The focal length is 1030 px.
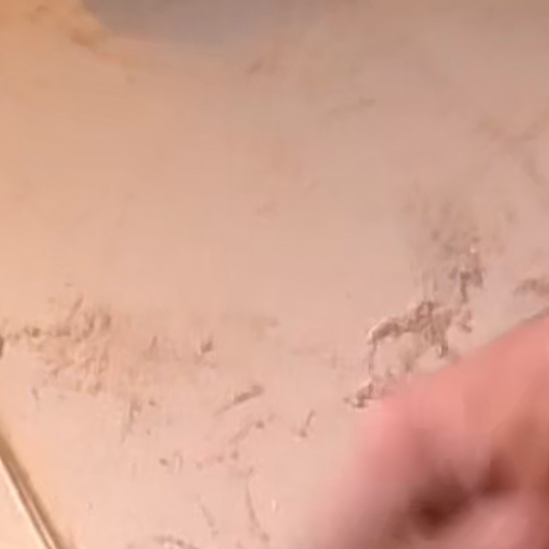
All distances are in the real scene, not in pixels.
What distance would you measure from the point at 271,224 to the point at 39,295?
146 millimetres

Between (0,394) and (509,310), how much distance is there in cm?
28.8

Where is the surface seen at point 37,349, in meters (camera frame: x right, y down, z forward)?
(-0.132, 0.042, 0.567)

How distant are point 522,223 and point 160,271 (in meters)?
0.217

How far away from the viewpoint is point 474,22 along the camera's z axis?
0.720 meters

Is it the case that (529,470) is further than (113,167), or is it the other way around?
(113,167)

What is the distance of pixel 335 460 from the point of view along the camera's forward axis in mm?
527

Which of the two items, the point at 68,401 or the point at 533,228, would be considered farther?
the point at 533,228

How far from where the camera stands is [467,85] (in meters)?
0.684

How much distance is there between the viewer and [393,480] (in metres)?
0.303

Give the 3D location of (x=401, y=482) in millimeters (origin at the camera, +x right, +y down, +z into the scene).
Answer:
(37, 61, 301)

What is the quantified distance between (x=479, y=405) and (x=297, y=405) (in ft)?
0.850

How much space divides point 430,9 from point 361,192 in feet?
0.529

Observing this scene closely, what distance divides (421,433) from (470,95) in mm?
418

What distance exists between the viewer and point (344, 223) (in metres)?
0.636

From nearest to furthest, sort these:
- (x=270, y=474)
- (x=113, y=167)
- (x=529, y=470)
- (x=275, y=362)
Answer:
(x=529, y=470)
(x=270, y=474)
(x=275, y=362)
(x=113, y=167)

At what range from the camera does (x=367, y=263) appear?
62.4cm

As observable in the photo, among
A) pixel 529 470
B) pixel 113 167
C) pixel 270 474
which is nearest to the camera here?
pixel 529 470

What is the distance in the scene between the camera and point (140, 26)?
2.328 feet

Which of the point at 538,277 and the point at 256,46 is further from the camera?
the point at 256,46

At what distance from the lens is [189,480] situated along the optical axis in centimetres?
52.2

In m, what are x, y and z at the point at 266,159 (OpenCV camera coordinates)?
(-0.005, -0.071, 0.649)

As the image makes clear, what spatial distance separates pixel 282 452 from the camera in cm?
53.1
